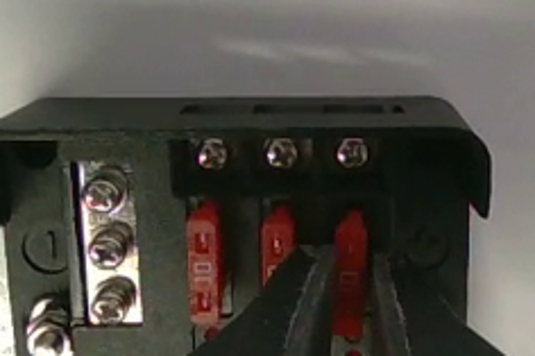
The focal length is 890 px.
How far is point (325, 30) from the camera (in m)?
0.168
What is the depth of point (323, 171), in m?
0.148
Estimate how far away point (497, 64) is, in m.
0.171
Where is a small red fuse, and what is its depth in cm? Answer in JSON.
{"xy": [207, 246], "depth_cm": 14.7}
